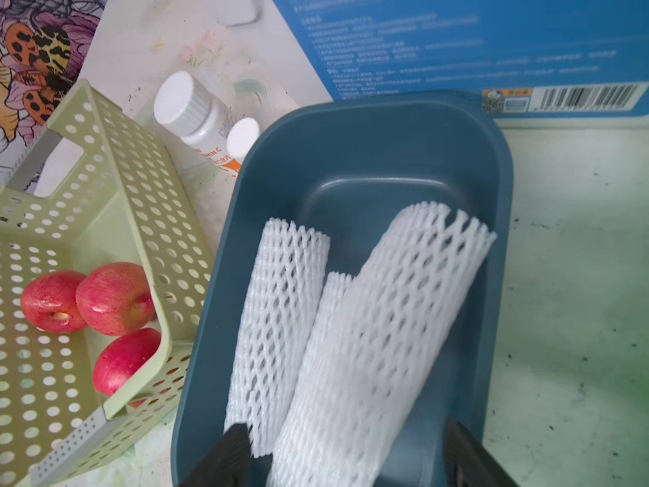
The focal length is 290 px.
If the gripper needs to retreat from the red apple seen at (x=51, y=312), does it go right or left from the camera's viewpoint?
Right
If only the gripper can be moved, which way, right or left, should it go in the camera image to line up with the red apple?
Left
